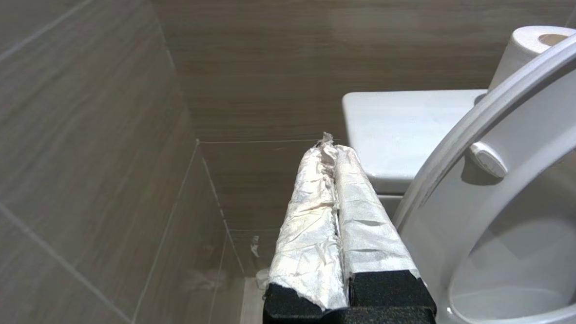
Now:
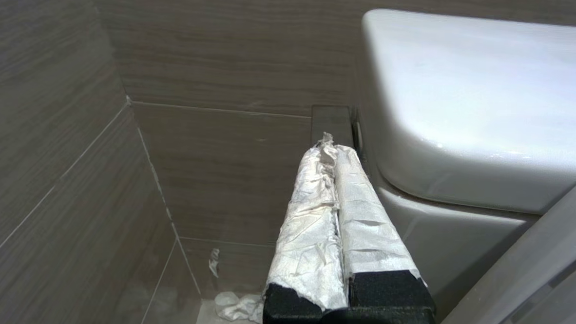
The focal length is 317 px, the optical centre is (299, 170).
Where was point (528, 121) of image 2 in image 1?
[398, 166]
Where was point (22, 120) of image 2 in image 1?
[163, 169]
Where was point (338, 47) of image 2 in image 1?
[331, 101]
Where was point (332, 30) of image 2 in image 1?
[326, 92]
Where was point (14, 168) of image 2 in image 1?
[163, 195]
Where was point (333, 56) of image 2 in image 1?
[329, 105]
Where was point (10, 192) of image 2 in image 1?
[163, 208]
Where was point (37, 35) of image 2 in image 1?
[164, 121]
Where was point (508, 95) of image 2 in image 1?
[394, 154]
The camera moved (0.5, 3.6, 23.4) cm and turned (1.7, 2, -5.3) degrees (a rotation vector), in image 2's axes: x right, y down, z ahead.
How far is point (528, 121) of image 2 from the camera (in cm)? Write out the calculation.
Same point in image 1: (398, 166)
Lens distortion: small
Corrected for the turn = (398, 166) rotated by (-1.7, -2, 5.3) degrees = (386, 184)
Disparity in x = 386 − 528 = -142 px
Pixels from centre = 386 − 299 = 87 px
Depth = (focal length × move right − pixels from centre × move ahead) ÷ disparity = (317 × 0.5 − 87 × 23.4) ÷ (-142) = (158.5 − 2035.8) ÷ (-142) = -1877.3 ÷ (-142) = 13.2 cm
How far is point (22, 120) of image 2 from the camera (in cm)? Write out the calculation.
Same point in image 1: (163, 169)
Lens distortion: small
Corrected for the turn = (163, 169) rotated by (-1.7, -2, 5.3) degrees = (150, 165)
Disparity in x = 150 − 22 = 128 px
Pixels from centre = 150 − 299 = -149 px
Depth = (focal length × move right − pixels from centre × move ahead) ÷ disparity = (317 × 0.5 − (-149) × 23.4) ÷ 128 = (158.5 − (-3486.6)) ÷ 128 = 3645.1 ÷ 128 = 28.5 cm
